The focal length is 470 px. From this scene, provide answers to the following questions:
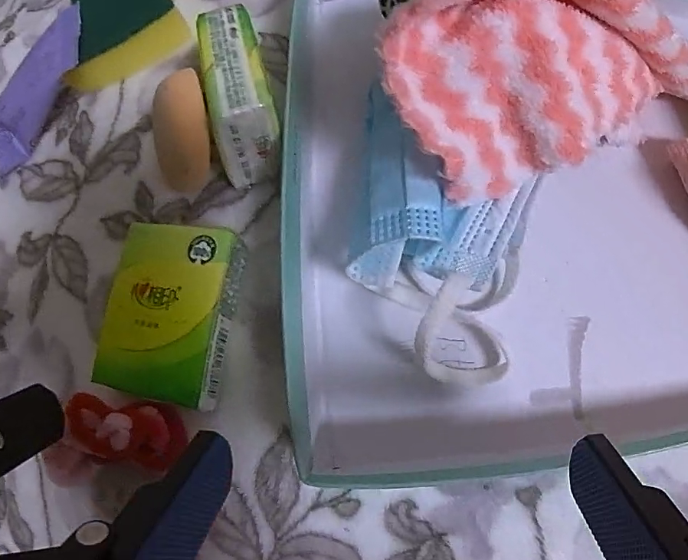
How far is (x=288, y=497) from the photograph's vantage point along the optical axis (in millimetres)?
154

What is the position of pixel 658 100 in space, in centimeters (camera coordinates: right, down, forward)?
(15.1, -9.1, 18.2)

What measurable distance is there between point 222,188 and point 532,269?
130 millimetres

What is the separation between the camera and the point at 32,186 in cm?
21.5

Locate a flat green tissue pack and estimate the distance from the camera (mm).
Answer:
(166, 317), 155 mm

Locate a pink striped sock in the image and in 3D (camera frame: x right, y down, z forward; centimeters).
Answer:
(527, 64), at (5.3, -6.6, 12.4)

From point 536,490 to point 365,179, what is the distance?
4.93 inches

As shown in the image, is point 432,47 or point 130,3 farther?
point 130,3

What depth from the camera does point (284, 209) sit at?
0.155m

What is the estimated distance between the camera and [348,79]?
20.1 cm

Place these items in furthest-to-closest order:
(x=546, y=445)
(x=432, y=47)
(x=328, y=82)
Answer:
(x=328, y=82) → (x=546, y=445) → (x=432, y=47)

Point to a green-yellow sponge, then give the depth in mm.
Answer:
(129, 9), 205 mm

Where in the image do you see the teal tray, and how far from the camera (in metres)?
(296,223), 0.159 metres

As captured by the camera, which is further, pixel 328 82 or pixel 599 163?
pixel 328 82

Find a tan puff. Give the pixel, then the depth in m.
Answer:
(181,140), 0.162 m

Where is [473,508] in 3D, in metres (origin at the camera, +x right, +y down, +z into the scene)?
(0.044, 0.079, 0.145)

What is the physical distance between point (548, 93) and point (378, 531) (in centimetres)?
15.5

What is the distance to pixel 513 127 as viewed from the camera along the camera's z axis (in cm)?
13.7

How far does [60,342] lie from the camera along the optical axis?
0.184m

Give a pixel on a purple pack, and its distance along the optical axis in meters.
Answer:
[29,93], 0.188 meters

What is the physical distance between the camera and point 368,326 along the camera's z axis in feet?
0.550

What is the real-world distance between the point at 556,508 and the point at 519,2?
16.7cm

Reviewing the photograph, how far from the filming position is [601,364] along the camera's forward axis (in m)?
0.152
